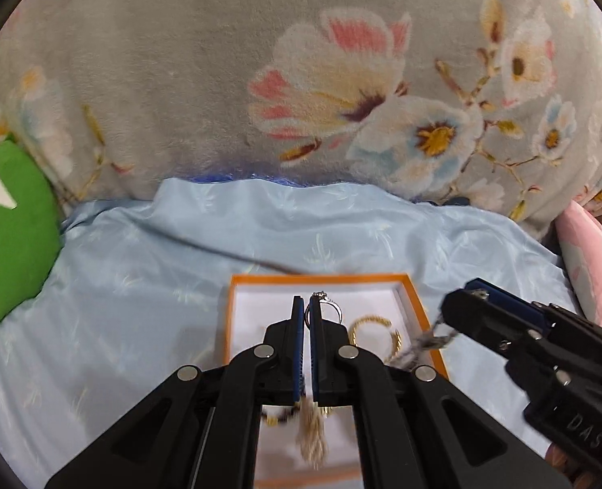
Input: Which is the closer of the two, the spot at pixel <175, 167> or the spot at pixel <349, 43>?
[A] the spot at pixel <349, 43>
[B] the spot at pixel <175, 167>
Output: [A] the spot at pixel <349, 43>
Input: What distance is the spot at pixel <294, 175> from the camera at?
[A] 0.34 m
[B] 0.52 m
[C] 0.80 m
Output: [A] 0.34 m
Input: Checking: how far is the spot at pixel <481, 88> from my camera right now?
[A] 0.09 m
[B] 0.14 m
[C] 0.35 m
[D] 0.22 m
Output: [D] 0.22 m
